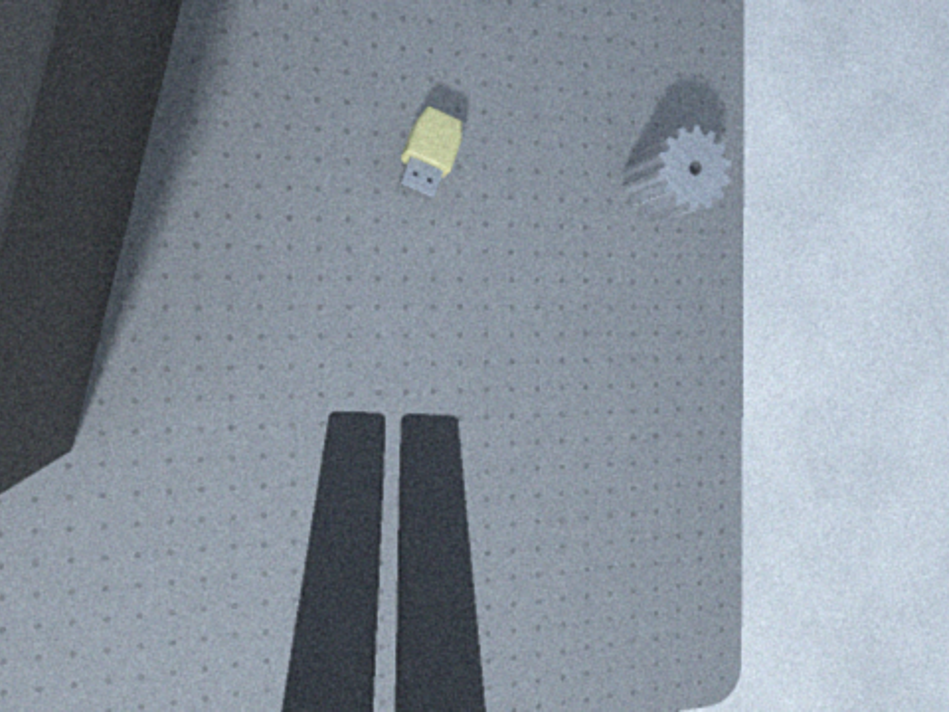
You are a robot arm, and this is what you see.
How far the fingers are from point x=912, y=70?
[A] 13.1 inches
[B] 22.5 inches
A
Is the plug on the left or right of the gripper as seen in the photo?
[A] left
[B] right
B
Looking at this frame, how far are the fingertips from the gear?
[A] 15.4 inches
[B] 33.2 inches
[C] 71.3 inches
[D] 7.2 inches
D
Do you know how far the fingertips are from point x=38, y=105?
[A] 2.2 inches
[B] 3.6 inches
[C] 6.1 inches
B
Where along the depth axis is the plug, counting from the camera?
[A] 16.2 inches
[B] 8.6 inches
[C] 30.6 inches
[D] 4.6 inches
B
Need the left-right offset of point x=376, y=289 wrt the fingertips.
0.3 inches to the left
